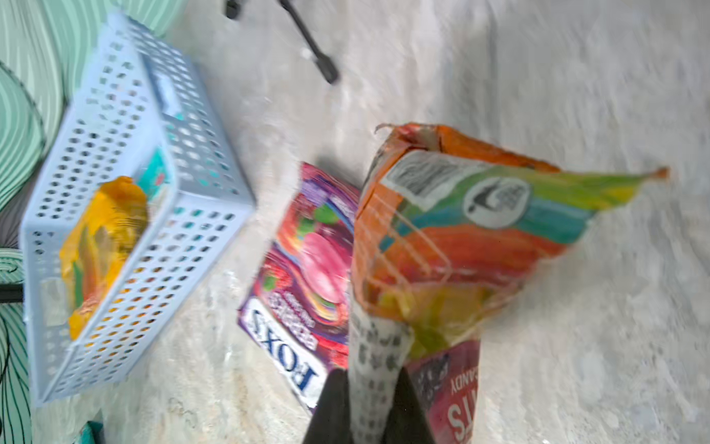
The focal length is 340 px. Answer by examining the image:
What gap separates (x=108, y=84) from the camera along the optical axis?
41.6 centimetres

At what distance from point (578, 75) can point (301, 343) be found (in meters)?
0.24

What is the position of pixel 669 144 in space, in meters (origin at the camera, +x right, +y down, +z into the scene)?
(0.159, -0.036, 0.175)

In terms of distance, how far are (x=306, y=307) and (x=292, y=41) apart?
0.811 feet

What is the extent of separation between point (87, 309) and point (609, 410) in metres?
0.52

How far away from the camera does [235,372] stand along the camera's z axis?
0.30 meters

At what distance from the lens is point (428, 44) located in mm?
267

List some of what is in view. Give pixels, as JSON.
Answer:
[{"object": "orange bag", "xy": [458, 230]}]

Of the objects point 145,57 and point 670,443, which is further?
point 145,57

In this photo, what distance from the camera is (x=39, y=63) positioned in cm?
46.4

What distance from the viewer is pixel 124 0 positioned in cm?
46.3

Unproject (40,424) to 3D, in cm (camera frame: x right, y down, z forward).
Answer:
(-54.2, 32.6, 57.8)

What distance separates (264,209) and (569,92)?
9.90 inches

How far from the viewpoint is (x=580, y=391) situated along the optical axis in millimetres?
169

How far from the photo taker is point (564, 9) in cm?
21.8

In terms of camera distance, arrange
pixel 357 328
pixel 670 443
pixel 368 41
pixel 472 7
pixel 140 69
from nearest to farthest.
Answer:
pixel 357 328 < pixel 670 443 < pixel 472 7 < pixel 368 41 < pixel 140 69

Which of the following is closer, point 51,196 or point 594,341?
point 594,341

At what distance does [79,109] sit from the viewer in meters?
0.42
